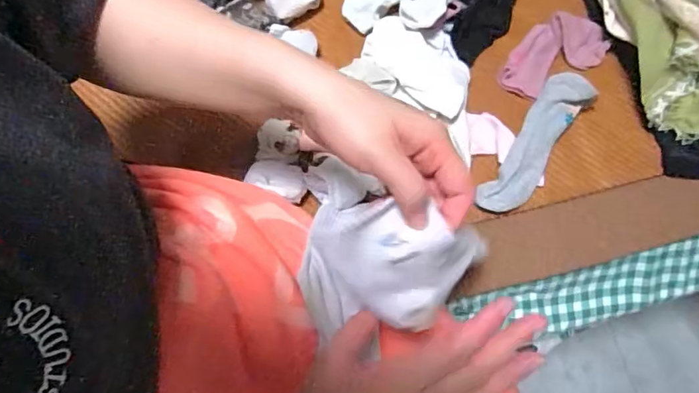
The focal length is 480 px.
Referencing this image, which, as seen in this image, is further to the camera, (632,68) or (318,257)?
(632,68)

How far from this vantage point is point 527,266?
0.520 metres

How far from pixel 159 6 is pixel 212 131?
8.92 inches

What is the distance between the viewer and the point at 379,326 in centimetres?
33.5

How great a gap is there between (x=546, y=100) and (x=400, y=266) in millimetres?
343

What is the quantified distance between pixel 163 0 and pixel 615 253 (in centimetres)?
50.9

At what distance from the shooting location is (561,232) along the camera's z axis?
1.749ft

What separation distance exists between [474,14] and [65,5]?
0.459 m

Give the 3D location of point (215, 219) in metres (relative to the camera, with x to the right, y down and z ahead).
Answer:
(-0.112, 0.019, 0.410)

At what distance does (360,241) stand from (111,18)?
0.231 meters

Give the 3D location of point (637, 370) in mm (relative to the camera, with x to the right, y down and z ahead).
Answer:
(600, 363, 974)

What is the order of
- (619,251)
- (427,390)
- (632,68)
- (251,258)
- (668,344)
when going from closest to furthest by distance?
(427,390)
(251,258)
(619,251)
(632,68)
(668,344)

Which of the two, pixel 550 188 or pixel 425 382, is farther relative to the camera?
pixel 550 188

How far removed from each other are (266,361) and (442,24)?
441mm

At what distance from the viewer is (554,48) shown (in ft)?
1.975

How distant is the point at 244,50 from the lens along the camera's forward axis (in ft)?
1.051

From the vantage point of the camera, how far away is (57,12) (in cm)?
32.4

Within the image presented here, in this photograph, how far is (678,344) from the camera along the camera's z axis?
98.0 centimetres

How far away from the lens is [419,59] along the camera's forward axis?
58.1 centimetres

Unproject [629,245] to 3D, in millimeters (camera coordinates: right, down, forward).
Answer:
(318, 56, 532)

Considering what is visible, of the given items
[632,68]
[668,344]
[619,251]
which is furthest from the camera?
[668,344]

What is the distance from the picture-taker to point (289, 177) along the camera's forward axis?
1.776 ft
